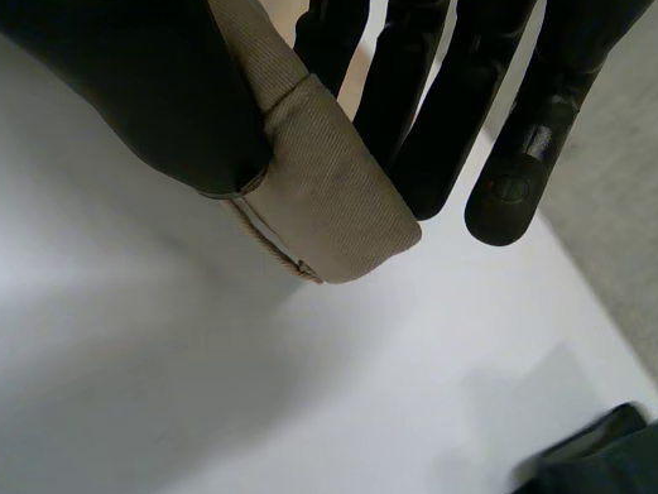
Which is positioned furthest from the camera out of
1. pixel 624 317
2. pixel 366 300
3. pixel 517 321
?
pixel 624 317

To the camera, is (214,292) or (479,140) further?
(479,140)

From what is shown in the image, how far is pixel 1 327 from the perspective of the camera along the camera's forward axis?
0.17m

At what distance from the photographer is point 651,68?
0.52 metres

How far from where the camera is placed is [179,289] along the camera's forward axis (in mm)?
219

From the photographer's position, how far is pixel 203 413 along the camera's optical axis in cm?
19.7

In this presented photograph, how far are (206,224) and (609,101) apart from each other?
0.51 m

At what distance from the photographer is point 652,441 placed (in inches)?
12.28

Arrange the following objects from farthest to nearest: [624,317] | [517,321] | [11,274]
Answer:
1. [624,317]
2. [517,321]
3. [11,274]

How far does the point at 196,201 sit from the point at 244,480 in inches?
5.13

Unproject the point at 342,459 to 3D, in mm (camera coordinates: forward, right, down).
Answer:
(228, 6, 96)

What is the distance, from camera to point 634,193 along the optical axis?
549mm

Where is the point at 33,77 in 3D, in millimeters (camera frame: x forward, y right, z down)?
(226, -134, -77)

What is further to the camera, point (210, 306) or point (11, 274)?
point (210, 306)

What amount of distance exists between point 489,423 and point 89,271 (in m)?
0.25

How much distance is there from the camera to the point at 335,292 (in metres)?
0.28

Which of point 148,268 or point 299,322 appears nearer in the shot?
point 148,268

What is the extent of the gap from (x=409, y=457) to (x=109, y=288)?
0.17 m

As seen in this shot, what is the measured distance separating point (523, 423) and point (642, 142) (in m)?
0.38

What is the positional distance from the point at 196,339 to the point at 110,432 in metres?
0.05

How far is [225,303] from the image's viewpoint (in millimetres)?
231

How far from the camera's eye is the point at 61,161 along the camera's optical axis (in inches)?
8.40

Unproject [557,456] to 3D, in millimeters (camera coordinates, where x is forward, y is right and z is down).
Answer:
(309, 143, 131)
